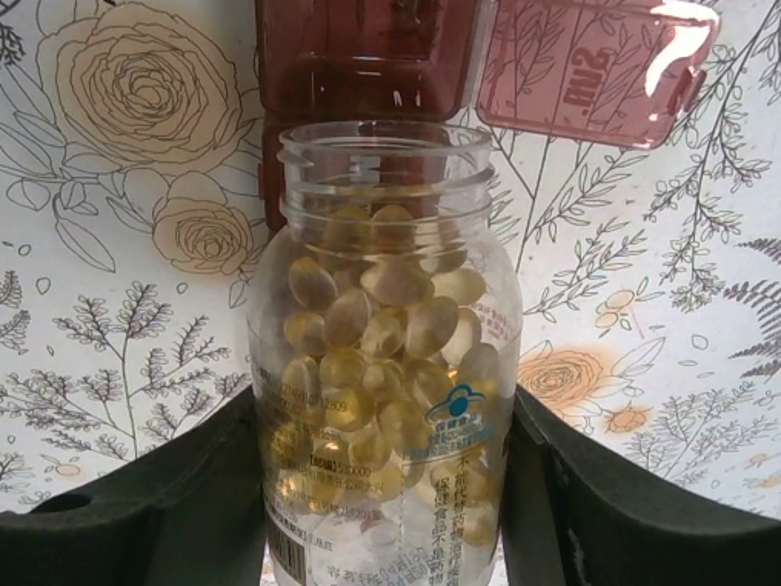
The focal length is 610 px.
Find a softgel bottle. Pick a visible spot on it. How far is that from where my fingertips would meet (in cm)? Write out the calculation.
Where the fingertips would meet: at (387, 387), depth ≈ 14.9 cm
Softgel bottle: at (386, 303), depth ≈ 9.8 cm
Ahead = object depth - fingertip depth = 9.8 - 14.9 = -5.1 cm
Right of the fingertips ≈ 0.0 cm
Down from the fingertips ≈ -2.0 cm
Distance = √(ahead² + right² + down²) = √((-5.1)² + 0.0² + (-2.0)²) = 5.5 cm
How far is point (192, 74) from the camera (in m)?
0.127
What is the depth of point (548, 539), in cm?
9.0
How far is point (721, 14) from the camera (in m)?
0.132
